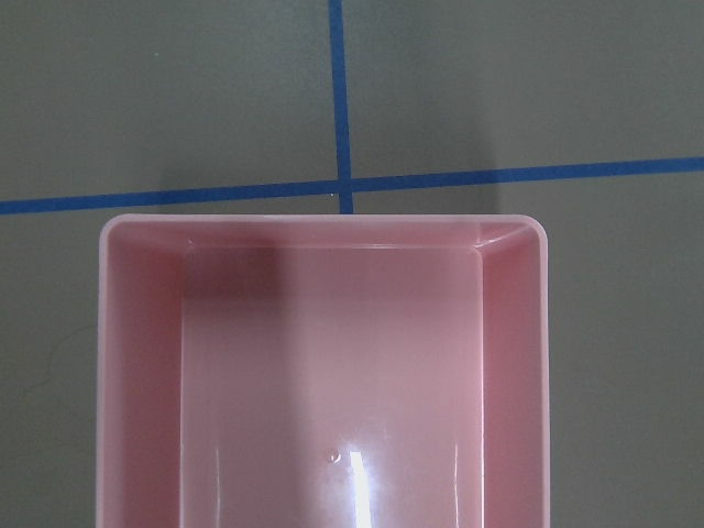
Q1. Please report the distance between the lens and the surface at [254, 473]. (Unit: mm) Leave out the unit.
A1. 377

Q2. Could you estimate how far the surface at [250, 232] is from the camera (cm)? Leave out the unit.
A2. 32.1

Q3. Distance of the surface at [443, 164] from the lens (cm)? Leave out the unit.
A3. 38.4

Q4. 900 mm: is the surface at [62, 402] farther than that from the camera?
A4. no

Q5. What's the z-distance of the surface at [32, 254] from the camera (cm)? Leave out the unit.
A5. 38.9

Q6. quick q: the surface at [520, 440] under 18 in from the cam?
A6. yes

